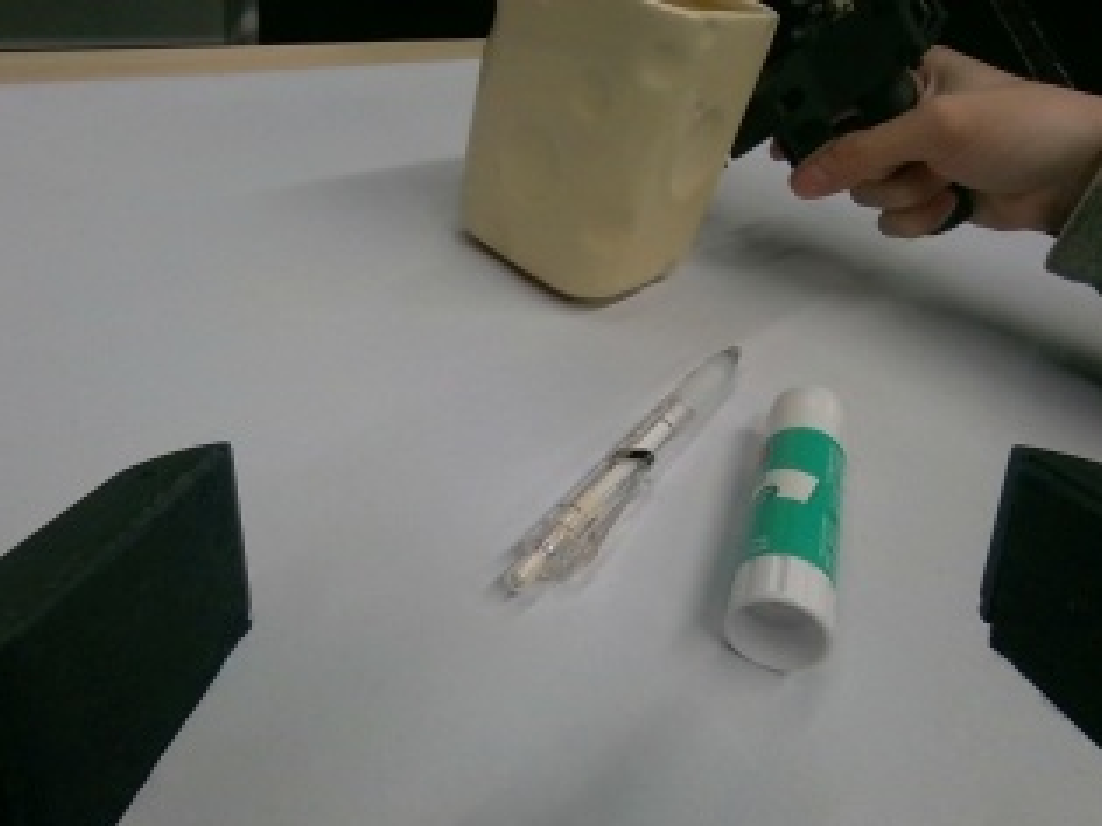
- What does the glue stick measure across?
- It's about 2.3 cm across.
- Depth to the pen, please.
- Close to 19.6 cm.
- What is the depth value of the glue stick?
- Roughly 18.0 cm from the viewpoint.
